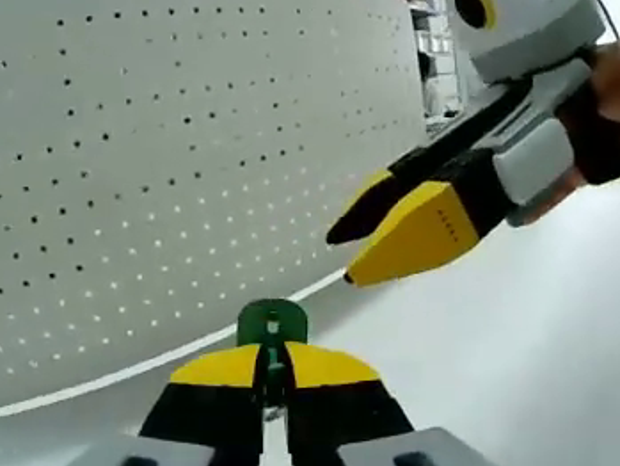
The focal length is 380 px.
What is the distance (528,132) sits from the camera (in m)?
0.121

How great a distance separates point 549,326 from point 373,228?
0.264m

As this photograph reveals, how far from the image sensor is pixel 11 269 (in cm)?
23.6

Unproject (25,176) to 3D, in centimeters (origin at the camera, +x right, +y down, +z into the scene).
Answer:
(-22.1, -3.5, 23.0)

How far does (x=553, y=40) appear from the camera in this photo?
0.395 feet

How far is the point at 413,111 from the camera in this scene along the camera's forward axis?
0.544 meters

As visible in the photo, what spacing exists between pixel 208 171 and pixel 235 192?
3.7 cm

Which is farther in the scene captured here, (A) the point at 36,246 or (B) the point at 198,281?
(B) the point at 198,281

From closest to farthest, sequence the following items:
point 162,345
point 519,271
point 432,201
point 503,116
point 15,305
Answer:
1. point 432,201
2. point 503,116
3. point 15,305
4. point 162,345
5. point 519,271

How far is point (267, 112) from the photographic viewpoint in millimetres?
370

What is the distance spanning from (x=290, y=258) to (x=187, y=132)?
0.188 metres

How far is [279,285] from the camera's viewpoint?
432mm

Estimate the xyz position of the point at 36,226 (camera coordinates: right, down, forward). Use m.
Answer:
(-0.218, 0.004, 0.245)

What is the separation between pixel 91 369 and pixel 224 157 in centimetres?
24.8

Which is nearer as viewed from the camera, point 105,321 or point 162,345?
point 105,321

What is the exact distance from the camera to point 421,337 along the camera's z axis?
357 mm

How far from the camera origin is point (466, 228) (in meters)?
0.119
